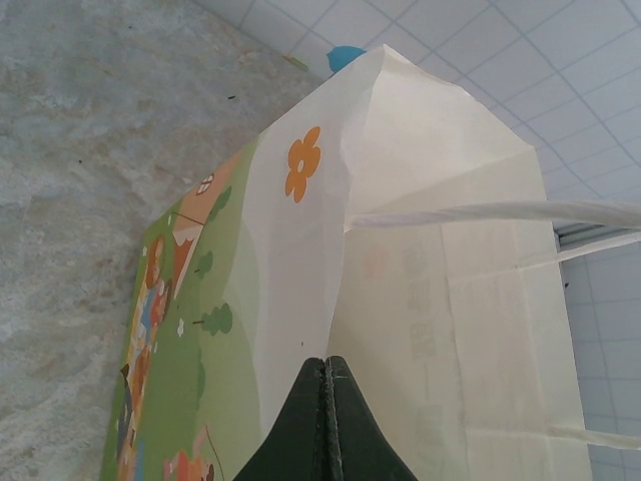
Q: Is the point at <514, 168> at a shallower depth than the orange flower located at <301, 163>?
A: no
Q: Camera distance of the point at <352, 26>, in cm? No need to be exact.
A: 47 centimeters
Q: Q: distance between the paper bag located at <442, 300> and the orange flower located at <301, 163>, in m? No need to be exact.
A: 0.13 meters
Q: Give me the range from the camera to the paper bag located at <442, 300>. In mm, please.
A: 213 millimeters
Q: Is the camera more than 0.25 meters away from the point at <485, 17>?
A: yes
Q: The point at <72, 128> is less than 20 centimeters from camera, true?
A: no
